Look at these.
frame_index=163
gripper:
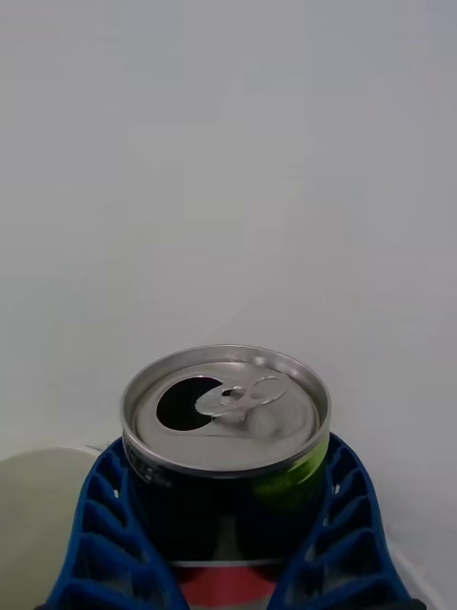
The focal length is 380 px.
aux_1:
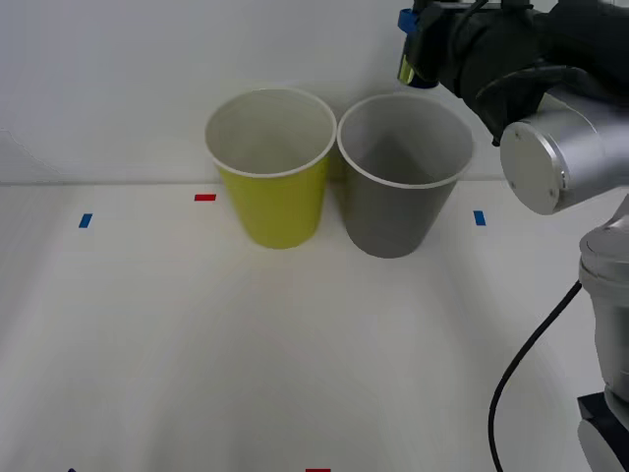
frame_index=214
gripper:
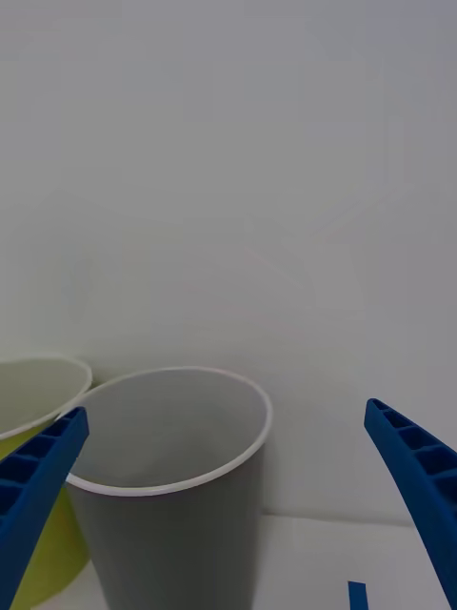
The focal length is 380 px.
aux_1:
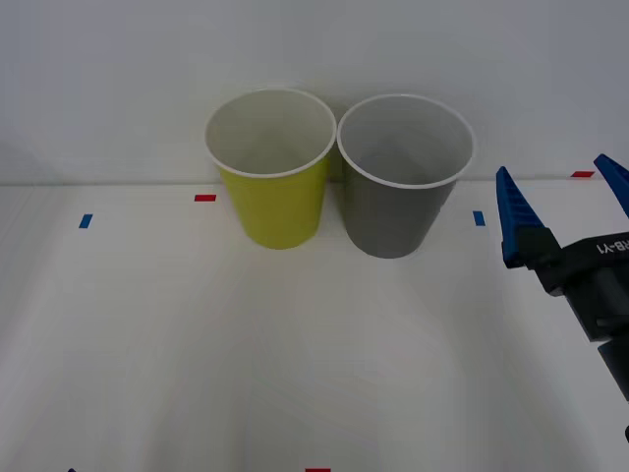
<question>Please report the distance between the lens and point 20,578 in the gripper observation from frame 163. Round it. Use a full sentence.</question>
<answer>The range from the camera to point 20,578 in the gripper observation from frame 163 is 33 cm.</answer>
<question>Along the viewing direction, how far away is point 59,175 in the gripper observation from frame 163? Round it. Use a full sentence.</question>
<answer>The camera is separated from point 59,175 in the gripper observation from frame 163 by 26 cm.</answer>
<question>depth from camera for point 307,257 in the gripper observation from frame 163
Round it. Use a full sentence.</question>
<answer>The scene depth at point 307,257 in the gripper observation from frame 163 is 24 cm.</answer>
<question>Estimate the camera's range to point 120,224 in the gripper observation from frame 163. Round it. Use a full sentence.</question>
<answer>The depth of point 120,224 in the gripper observation from frame 163 is 26 cm.</answer>
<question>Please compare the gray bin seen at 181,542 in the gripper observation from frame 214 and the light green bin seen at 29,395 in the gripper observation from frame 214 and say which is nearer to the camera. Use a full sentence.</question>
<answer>Depth-wise, of the gray bin seen at 181,542 in the gripper observation from frame 214 and the light green bin seen at 29,395 in the gripper observation from frame 214, the nearer is the gray bin.</answer>
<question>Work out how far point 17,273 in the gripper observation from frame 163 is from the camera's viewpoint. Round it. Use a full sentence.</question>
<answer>Point 17,273 in the gripper observation from frame 163 appears at a camera distance of 28 cm.</answer>
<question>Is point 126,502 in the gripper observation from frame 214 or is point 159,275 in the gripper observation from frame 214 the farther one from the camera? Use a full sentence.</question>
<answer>Between point 126,502 in the gripper observation from frame 214 and point 159,275 in the gripper observation from frame 214, the one lying at greater depth is point 159,275 in the gripper observation from frame 214.</answer>
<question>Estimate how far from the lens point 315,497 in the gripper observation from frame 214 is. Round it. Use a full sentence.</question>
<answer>Point 315,497 in the gripper observation from frame 214 has a depth from the camera of 50 cm.</answer>
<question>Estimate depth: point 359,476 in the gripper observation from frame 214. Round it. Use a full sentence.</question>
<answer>The z-distance from the camera to point 359,476 in the gripper observation from frame 214 is 47 cm.</answer>
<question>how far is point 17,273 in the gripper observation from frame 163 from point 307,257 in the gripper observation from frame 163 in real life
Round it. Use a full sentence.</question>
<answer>The distance from point 307,257 in the gripper observation from frame 163 to point 17,273 in the gripper observation from frame 163 is 22 cm.</answer>
